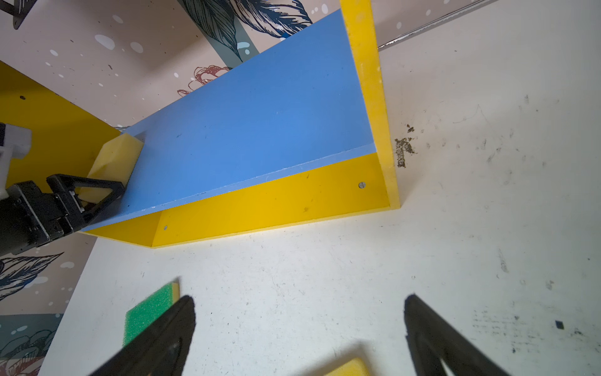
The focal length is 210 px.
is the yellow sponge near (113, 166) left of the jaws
yes
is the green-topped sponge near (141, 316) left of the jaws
yes
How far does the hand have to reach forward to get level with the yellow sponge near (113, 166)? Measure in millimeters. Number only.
238
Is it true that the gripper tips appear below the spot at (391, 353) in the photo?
no
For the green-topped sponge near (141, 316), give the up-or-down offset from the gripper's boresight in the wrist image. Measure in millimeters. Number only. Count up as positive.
-276
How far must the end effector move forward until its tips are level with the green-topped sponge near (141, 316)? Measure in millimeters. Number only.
177
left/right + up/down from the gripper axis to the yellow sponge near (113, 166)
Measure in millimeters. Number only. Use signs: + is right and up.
-278, -33
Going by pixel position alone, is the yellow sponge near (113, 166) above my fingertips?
yes
